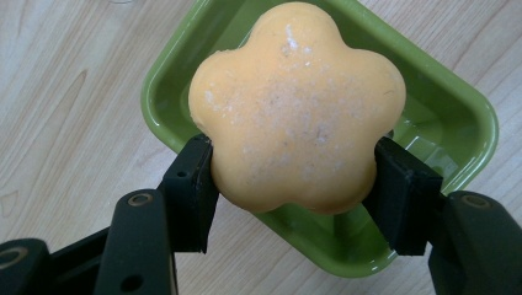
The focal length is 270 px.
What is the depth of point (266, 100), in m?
0.075
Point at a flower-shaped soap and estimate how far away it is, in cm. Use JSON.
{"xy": [296, 96], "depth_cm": 7.4}
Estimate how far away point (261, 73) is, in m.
0.075
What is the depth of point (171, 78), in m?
0.117
